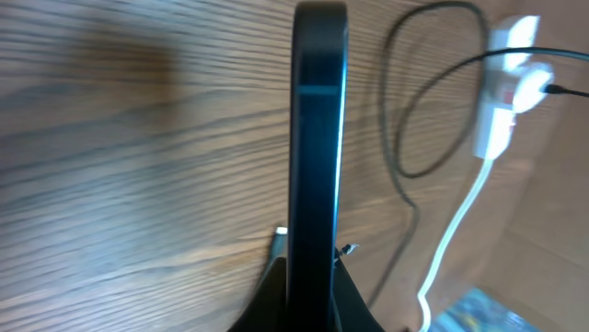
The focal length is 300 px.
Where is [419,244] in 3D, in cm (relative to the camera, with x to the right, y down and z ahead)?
(20.3, 12.8, 48.9)

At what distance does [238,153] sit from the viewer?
0.215m

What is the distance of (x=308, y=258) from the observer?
0.207 feet

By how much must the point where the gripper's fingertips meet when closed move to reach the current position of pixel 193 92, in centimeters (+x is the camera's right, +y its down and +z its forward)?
(-6.0, -7.8, 8.4)

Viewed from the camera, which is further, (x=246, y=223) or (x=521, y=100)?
(x=521, y=100)

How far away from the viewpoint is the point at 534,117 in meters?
0.597

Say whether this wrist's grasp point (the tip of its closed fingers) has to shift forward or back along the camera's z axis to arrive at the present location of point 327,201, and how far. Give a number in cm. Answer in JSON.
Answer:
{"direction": "back", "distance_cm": 3.5}

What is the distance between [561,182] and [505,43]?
572mm

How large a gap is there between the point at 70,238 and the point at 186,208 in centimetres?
6.6

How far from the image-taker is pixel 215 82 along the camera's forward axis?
0.185 meters

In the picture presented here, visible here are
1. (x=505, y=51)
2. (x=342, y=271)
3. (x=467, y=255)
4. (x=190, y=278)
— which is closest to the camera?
(x=342, y=271)

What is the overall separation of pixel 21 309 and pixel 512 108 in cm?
50.3

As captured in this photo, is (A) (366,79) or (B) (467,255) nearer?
(A) (366,79)

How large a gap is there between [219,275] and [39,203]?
5.44 inches

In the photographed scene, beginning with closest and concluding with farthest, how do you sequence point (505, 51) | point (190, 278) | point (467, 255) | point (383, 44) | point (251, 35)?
1. point (251, 35)
2. point (190, 278)
3. point (383, 44)
4. point (505, 51)
5. point (467, 255)

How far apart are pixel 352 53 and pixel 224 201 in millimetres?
155

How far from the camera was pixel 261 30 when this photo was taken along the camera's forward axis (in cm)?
19.0

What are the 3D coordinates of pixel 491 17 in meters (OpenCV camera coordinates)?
(0.234, -0.176, 0.352)

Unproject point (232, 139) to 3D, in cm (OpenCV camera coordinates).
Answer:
(-4.4, -1.9, 20.8)

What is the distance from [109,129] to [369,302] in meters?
0.432

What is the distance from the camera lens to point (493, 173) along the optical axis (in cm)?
57.7

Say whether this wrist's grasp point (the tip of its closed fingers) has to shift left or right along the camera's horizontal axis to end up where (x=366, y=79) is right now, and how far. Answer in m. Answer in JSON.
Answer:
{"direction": "right", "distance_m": 0.064}

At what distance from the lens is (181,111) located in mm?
180

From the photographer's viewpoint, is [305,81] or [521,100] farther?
[521,100]

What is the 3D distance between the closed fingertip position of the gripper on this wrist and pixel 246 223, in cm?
15.6

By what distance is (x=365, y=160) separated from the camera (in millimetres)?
309

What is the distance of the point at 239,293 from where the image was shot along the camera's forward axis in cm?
27.3
